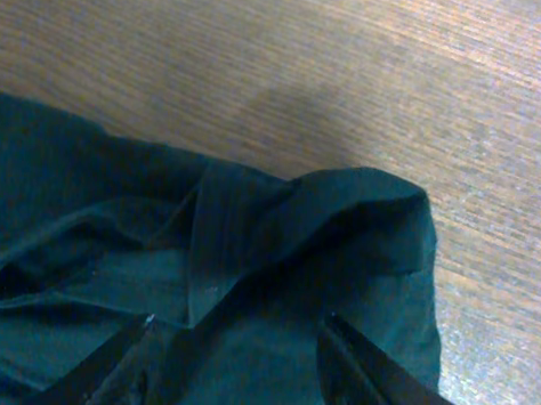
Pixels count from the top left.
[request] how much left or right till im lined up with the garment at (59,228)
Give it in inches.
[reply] Probably 2.9 in left.
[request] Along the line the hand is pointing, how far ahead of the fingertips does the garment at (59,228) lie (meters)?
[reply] Something like 0.063 m.
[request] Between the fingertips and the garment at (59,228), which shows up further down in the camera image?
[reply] In the camera image, the fingertips appear further down.
